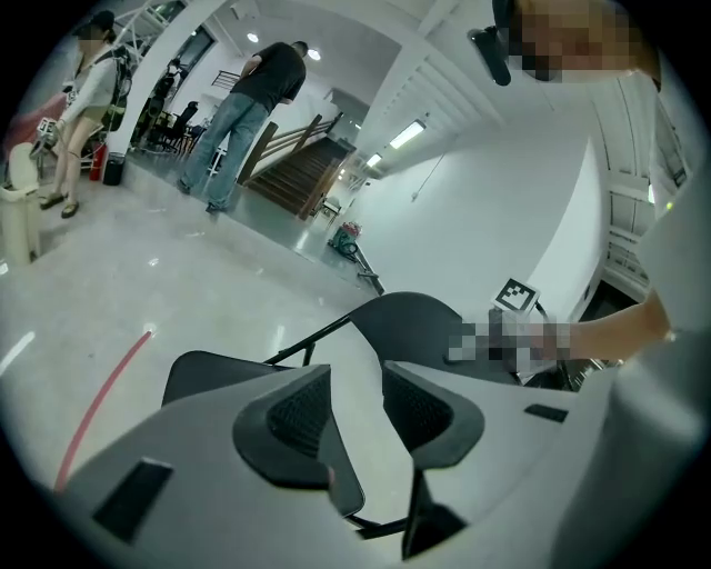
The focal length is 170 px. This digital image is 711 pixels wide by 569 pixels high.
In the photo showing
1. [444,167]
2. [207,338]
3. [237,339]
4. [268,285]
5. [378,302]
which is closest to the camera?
[378,302]

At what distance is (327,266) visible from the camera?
1705 mm

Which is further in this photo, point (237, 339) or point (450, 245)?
point (450, 245)

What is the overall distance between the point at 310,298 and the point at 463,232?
4.836ft

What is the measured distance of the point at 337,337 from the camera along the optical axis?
1.338 meters

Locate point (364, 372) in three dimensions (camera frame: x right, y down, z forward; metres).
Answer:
(0.063, 0.670, 1.167)

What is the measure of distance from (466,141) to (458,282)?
2173mm

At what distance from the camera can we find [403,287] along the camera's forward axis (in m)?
1.615

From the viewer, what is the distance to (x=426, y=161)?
8.187ft

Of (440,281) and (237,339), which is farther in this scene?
(440,281)

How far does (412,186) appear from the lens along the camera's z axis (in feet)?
8.310

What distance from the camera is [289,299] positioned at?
4.460ft

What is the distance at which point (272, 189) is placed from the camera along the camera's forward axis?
116.16 inches

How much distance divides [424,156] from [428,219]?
6.521ft

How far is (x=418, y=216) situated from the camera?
1979 millimetres

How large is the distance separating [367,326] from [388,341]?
0.067 metres

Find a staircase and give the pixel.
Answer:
(300, 167)

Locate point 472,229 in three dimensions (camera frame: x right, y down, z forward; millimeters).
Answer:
(918, -426, 1144)
